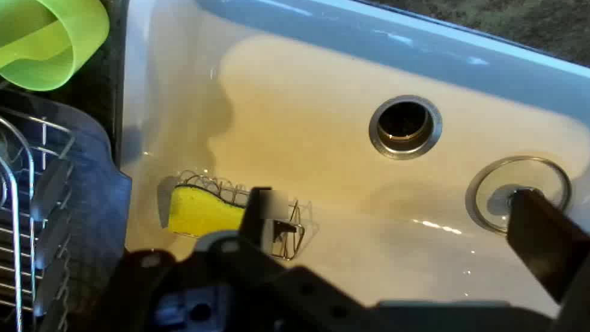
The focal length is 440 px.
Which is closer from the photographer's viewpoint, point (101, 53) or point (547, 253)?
point (547, 253)

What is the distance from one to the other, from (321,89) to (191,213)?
26.0cm

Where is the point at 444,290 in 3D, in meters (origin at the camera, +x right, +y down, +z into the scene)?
(0.229, 0.191, 0.672)

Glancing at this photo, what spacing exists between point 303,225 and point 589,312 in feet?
1.908

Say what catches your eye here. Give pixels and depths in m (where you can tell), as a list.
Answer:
- glass lid (498, 180)
- rack (17, 234): 0.400 m

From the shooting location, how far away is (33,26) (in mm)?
371

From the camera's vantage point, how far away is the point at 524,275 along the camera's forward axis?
0.716 m

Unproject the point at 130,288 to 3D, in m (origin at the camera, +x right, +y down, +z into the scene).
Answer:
(-0.036, 0.027, 0.099)

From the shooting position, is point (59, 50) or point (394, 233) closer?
point (59, 50)

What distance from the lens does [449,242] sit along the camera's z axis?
29.19 inches

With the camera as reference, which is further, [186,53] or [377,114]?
[377,114]

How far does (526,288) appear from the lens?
698 mm

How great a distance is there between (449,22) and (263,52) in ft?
1.004

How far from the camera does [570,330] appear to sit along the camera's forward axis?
0.077m

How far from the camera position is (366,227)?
2.394 feet

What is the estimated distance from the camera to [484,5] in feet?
1.216

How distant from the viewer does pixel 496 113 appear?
0.644 metres

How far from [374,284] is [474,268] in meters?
0.186
